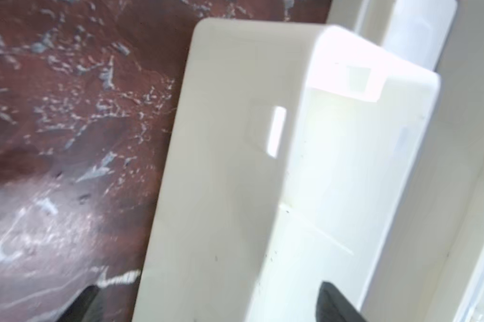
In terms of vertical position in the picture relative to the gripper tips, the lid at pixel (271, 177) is further up.
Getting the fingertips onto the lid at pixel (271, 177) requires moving 1.8 cm right, 3.1 cm up and 1.3 cm forward.
